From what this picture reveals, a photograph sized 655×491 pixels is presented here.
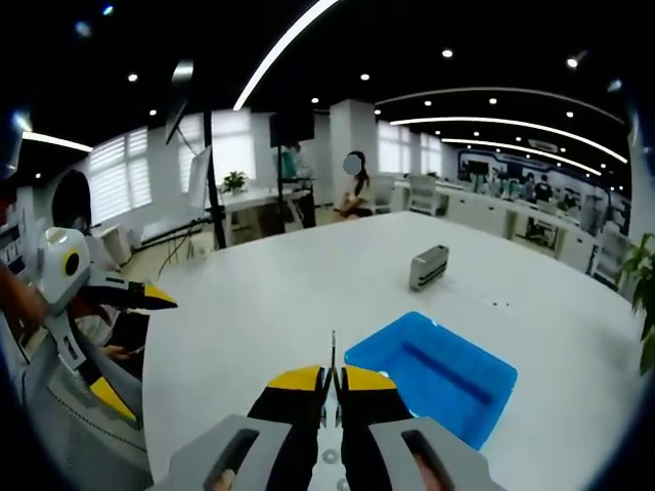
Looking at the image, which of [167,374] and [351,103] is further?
[351,103]

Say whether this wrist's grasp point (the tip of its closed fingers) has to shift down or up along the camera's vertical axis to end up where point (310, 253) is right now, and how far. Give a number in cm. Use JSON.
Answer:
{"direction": "up", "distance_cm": 8.4}

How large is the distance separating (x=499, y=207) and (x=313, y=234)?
227.0 centimetres

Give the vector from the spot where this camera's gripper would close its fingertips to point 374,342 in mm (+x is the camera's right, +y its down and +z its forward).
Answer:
(46, 29, 104)

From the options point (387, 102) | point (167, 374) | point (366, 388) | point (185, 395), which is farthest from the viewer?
point (387, 102)

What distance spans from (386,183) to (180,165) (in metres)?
4.00

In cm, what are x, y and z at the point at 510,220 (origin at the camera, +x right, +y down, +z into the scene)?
(222.2, -50.6, 195.5)

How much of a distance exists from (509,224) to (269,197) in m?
2.82

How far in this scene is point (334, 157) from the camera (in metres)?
4.20

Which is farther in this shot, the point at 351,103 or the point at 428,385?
the point at 351,103

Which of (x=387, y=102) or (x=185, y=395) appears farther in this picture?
(x=387, y=102)

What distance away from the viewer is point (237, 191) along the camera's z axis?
293.2cm

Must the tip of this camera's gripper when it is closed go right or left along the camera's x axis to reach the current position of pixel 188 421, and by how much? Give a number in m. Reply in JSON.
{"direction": "left", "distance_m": 0.165}

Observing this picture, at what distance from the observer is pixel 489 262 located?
50.4cm

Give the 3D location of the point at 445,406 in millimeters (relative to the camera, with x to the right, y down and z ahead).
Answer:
(129, 162, 176)

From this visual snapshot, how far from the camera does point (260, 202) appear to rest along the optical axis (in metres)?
2.05

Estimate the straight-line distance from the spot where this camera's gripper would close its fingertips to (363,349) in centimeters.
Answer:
10.7

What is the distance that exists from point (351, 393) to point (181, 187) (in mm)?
4865

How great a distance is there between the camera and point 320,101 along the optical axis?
3766 millimetres

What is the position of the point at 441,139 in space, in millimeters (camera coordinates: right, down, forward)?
(3471, -3793, 5316)

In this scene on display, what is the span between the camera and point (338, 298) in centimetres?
39.6

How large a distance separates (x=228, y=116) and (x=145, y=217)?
274.6 cm

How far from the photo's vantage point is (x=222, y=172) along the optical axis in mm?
3830

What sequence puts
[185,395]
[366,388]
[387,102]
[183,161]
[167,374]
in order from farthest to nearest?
[387,102], [183,161], [167,374], [185,395], [366,388]

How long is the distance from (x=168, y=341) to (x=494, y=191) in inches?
240.12

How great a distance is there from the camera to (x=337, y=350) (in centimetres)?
27.8

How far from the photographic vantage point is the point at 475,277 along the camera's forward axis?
0.43m
